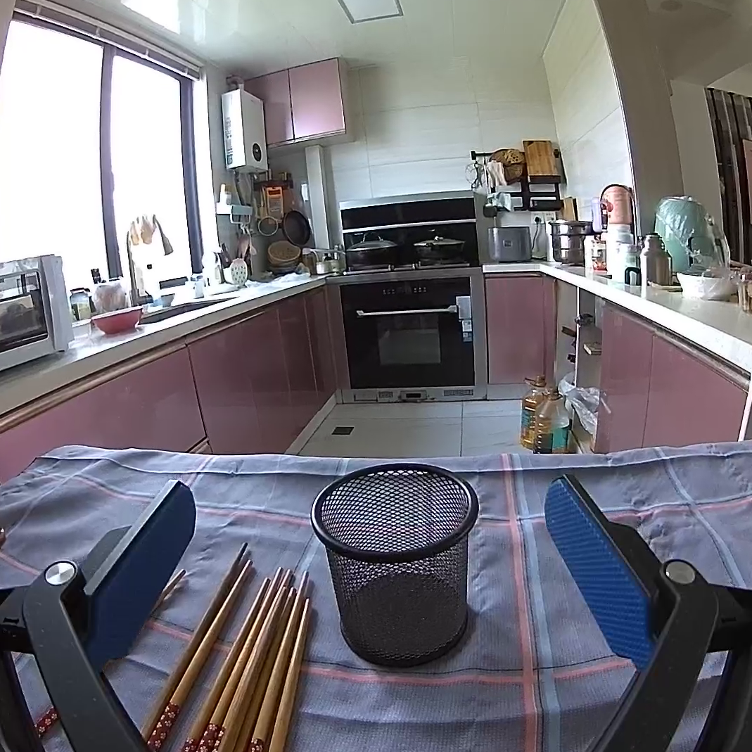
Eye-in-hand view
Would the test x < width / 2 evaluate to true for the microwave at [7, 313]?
yes
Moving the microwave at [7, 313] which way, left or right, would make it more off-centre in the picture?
left
